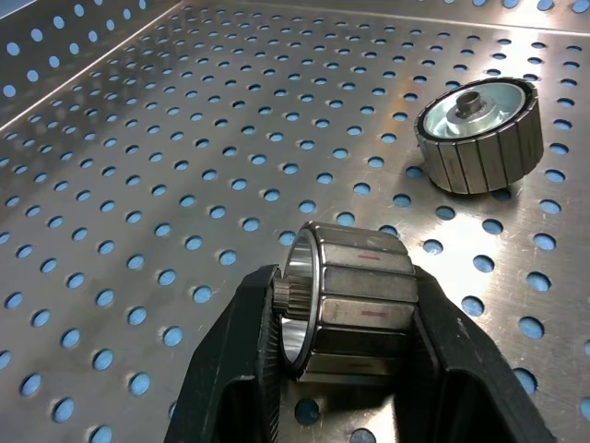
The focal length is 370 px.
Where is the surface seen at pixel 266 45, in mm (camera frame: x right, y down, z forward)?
(-17, -102, 204)

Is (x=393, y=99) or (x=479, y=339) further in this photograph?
(x=393, y=99)

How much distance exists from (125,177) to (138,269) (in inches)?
1.95

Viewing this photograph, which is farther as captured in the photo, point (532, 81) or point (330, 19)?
point (330, 19)

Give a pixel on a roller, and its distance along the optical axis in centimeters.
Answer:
(355, 309), 7.4 centimeters

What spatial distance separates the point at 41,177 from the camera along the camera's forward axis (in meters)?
0.162

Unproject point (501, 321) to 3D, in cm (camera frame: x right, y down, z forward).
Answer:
(5.6, 2.6, 9.8)

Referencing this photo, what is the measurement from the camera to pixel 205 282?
0.117 metres

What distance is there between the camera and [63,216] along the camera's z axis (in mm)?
144

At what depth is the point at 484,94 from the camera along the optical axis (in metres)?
0.119

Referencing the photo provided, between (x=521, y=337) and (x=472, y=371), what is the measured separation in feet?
0.148

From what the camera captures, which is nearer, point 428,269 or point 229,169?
point 428,269

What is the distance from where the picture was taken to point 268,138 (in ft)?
0.513

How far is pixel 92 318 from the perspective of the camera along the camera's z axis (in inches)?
4.50

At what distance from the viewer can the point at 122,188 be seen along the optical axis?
150 millimetres

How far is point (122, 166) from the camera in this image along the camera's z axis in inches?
6.23

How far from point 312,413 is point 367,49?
174 mm

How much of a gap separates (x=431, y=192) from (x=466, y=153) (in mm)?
20
